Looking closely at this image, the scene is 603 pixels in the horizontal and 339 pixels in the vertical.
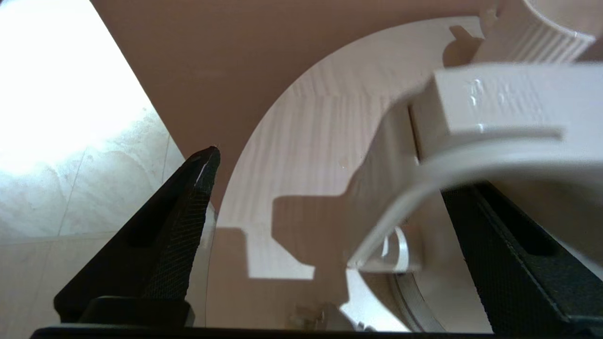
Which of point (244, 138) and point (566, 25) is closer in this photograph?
point (566, 25)

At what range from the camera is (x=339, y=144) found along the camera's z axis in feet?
0.98

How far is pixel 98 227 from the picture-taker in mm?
1054

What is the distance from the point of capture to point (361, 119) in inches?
12.36

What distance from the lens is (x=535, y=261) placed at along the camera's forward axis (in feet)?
0.25

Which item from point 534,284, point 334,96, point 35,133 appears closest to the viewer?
point 534,284

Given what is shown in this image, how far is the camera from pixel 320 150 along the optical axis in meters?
0.30

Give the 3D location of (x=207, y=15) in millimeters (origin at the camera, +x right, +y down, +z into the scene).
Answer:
(-125, -210, 408)

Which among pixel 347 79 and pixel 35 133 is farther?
pixel 35 133

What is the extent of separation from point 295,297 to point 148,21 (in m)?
0.40

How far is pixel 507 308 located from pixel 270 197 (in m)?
0.21

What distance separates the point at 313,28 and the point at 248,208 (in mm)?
288

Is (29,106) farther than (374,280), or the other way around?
(29,106)

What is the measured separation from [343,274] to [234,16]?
35.5 cm

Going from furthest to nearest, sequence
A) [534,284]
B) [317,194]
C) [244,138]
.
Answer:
[244,138]
[317,194]
[534,284]

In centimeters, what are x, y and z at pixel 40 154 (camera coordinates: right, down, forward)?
(-100.4, -7.5, 117.8)

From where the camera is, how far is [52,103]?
4.213ft

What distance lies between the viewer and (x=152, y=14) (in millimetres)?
403

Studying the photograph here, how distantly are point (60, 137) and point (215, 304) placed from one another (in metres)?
1.34

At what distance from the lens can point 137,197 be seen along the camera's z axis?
1109 mm

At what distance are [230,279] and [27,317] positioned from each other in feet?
3.60

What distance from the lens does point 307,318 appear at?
0.751ft

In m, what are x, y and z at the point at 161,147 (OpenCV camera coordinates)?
(-0.548, -0.104, 1.206)
